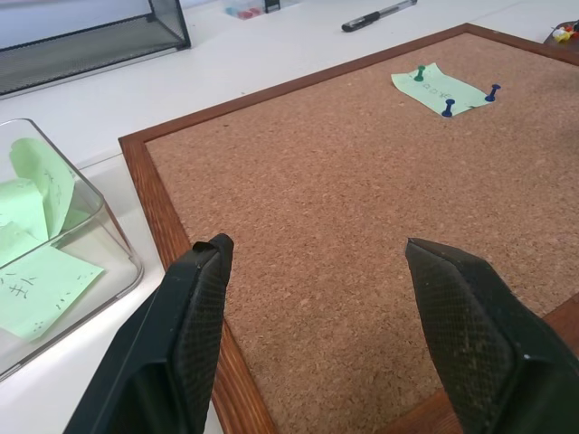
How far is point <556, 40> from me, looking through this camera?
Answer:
~14.1 inches
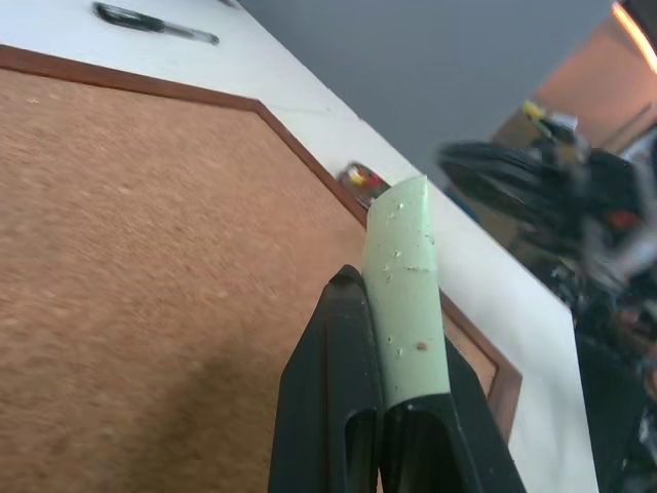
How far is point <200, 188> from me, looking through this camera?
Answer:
~8.0 inches
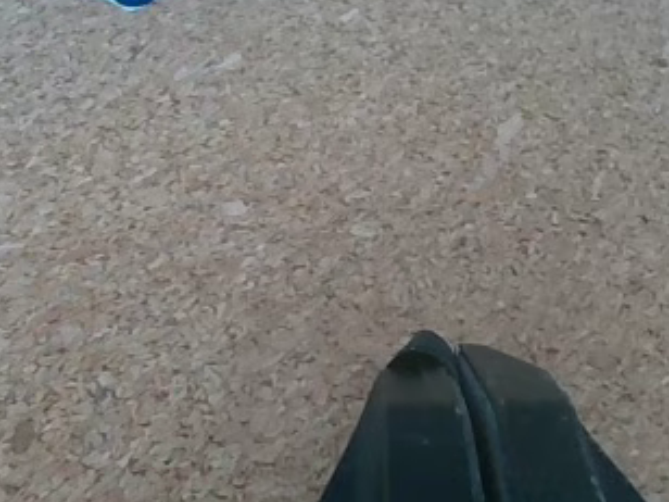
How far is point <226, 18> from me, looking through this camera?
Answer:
~6.3 inches
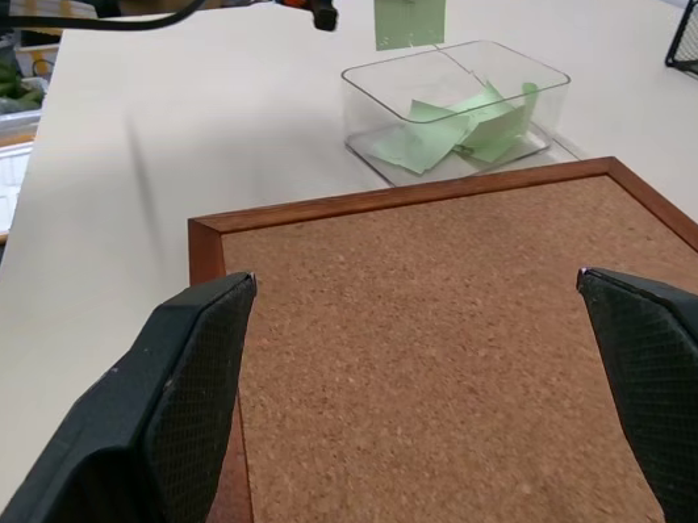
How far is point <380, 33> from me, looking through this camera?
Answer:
~14.0 inches
